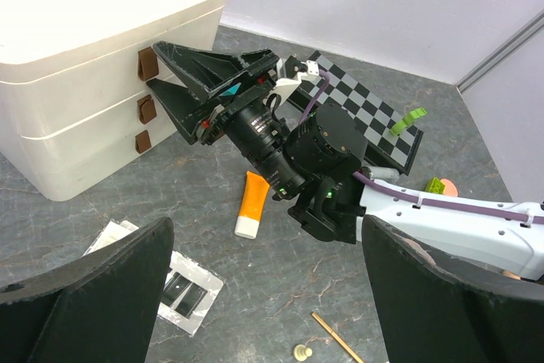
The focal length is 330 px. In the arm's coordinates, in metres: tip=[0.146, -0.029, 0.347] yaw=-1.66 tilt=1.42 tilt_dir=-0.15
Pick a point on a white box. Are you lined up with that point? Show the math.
White box: at (45, 86)
Going straight down, the gripper lands at: (177, 320)
Error right in the picture ≈ -0.155 m
Error up in the picture ≈ 0.152 m
Picture right, in the arm's axes = (cos(yaw), sin(yaw)) = (cos(-1.66), sin(-1.66)) = (-0.089, -0.996)
Picture up, in the arm's axes = (-sin(yaw), cos(yaw)) = (0.996, -0.089)
Move = error right × picture right + error up × picture up = -0.155 × (-0.089, -0.996) + 0.152 × (0.996, -0.089) = (0.165, 0.141) m
New position = tip + move = (0.146, -0.029) + (0.165, 0.141) = (0.311, 0.112) m
Length of the move = √(0.165² + 0.141²) = 0.217 m
Lined up (within 0.02 m)? 0.217 ≥ 0.02, so no
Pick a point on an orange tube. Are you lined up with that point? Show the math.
Orange tube: at (257, 187)
Going straight down, the gripper lands at: (177, 320)
Error right in the picture ≈ 0.103 m
Error up in the picture ≈ 0.212 m
Picture right, in the arm's axes = (cos(yaw), sin(yaw)) = (cos(-1.66), sin(-1.66)) = (-0.089, -0.996)
Picture up, in the arm's axes = (-sin(yaw), cos(yaw)) = (0.996, -0.089)
Move = error right × picture right + error up × picture up = 0.103 × (-0.089, -0.996) + 0.212 × (0.996, -0.089) = (0.202, -0.121) m
New position = tip + move = (0.146, -0.029) + (0.202, -0.121) = (0.348, -0.150) m
Length of the move = √(0.202² + (-0.121)²) = 0.235 m
Lined up (within 0.02 m)? 0.235 ≥ 0.02, so no
